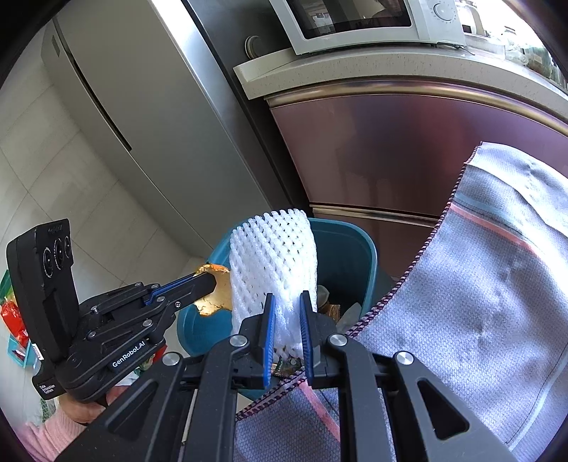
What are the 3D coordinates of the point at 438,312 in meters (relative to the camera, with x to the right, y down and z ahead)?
(0.085, 0.037, 0.095)

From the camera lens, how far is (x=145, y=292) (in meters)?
0.16

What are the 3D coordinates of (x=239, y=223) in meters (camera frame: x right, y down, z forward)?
(-0.155, -0.077, 0.724)

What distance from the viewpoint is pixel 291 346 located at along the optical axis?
0.12 m

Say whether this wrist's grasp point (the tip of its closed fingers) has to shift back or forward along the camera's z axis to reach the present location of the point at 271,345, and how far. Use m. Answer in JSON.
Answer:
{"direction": "back", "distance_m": 0.043}

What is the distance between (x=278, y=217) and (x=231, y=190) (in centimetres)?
43.9

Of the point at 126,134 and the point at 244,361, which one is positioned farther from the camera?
the point at 126,134

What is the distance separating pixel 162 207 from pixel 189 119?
0.69 metres

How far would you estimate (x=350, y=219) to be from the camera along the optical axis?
57.6 cm

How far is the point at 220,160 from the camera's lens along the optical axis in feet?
1.57

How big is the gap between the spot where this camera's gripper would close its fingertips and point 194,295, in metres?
0.08

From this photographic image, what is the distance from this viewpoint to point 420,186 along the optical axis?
40.2cm

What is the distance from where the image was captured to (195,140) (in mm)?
451

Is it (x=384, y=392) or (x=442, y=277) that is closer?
(x=384, y=392)

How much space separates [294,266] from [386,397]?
9.7 centimetres

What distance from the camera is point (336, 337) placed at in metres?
0.08

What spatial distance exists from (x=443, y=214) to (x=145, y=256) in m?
1.56

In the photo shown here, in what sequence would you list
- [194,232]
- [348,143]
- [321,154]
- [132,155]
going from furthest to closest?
[194,232]
[132,155]
[321,154]
[348,143]

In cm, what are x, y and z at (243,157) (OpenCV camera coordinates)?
(-9.4, -19.6, 45.2)

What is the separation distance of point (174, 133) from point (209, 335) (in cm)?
48.7

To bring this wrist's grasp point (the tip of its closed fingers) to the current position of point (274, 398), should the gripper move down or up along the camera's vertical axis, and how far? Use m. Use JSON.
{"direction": "down", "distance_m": 0.049}

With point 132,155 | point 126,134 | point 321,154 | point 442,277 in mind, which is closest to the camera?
point 442,277

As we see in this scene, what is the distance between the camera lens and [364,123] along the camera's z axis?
35.0 cm

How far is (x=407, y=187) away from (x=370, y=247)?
1.090 ft

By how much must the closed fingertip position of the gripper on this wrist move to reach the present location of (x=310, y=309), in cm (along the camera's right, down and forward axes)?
(1.1, -0.5, -2.4)

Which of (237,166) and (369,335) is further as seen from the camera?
(237,166)

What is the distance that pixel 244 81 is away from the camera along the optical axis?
360 mm
